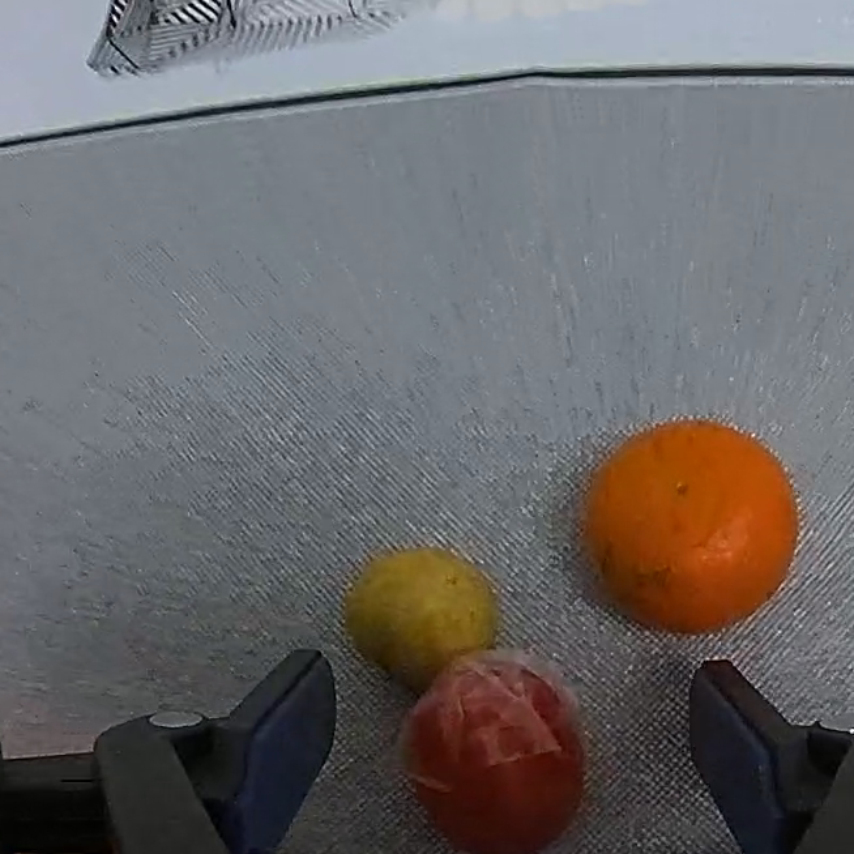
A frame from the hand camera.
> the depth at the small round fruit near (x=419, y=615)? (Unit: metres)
Roughly 0.173 metres.
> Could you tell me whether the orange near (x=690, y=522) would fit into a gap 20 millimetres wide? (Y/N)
N.
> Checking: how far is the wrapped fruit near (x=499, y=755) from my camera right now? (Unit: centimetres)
Roughly 15.0 centimetres.
